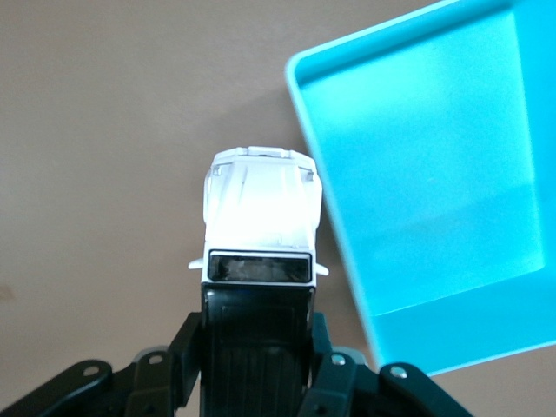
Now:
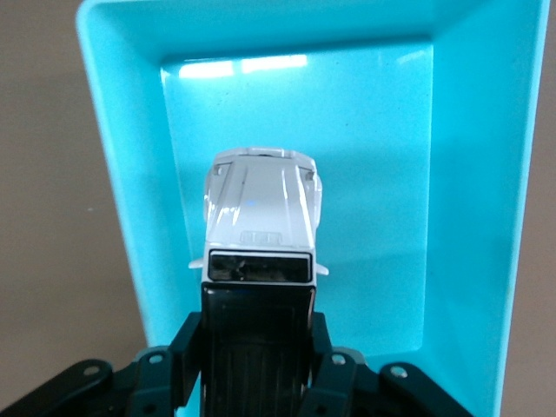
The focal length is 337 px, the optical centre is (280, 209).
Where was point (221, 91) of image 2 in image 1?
[348, 93]
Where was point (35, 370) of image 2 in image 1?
hidden
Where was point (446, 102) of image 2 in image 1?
[538, 54]
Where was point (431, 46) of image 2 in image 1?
[512, 13]
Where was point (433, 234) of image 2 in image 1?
[541, 165]
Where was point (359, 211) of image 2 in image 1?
[471, 161]
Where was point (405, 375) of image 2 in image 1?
on the gripper
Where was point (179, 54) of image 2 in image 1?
[316, 74]
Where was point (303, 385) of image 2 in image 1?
moved
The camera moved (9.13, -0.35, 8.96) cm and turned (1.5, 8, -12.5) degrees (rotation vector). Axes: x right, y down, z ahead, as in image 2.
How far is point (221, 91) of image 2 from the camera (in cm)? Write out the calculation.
Same point in image 1: (348, 93)
Lens distortion: small
Corrected for the turn = (348, 93) rotated by (-1.5, -8, 12.5) degrees = (322, 117)
Shift in x = 322 - 221 = 101 px
Pixels from centre = 322 - 280 = 42 px
Depth = (focal length * move right - pixels from centre * move ahead) / shift = (337 * 9.13 - 42 * 8.96) / 101 = (3076.81 - 376.32) / 101 = 2700.49 / 101 = 26.7 cm
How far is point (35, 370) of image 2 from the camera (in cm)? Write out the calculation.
Same point in image 1: hidden, so can't triangulate
Depth ≈ 32.7 cm
